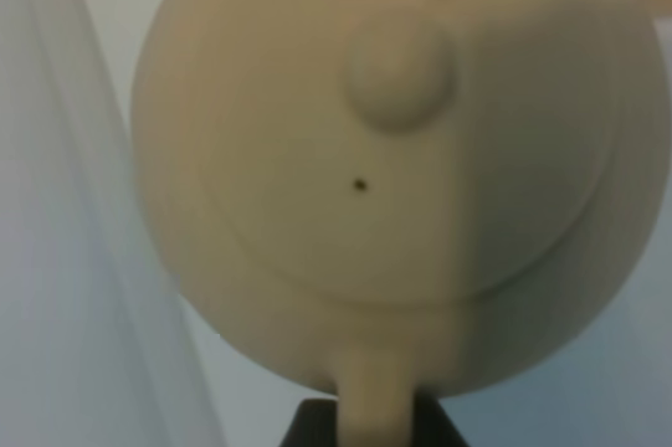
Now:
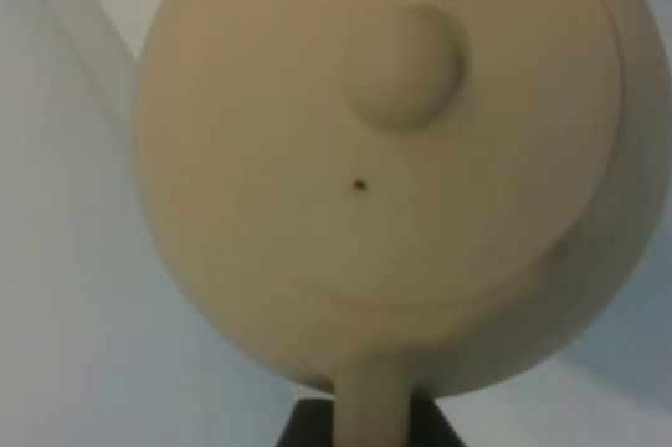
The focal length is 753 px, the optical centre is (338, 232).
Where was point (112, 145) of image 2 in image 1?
[34, 75]
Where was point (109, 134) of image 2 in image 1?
[35, 63]
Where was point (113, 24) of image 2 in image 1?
out of view
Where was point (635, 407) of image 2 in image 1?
[478, 433]
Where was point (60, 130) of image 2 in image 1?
out of view
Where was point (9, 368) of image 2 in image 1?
out of view
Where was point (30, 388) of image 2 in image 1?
out of view
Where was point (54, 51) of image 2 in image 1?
out of view
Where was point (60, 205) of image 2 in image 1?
out of view
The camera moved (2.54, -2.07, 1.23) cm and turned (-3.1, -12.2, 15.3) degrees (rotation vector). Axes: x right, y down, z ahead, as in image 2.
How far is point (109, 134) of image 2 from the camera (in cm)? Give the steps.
In image 1: (35, 63)
Lens distortion: small
Without the rotation = (35, 63) rotated by (3.1, 12.2, -15.3) degrees = (169, 94)
Disparity in x = 169 - 109 = 60 px
Pixels from centre = 169 - 338 = -169 px
Depth = (focal length * move right - pixels from centre * move ahead) / disparity = (753 * 2.54 - (-169) * 1.23) / 60 = (1912.62 - (-207.87)) / 60 = 2120.49 / 60 = 35.3 cm
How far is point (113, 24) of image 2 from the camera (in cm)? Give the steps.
In image 1: out of view, so can't triangulate
Depth ~ 33.5 cm
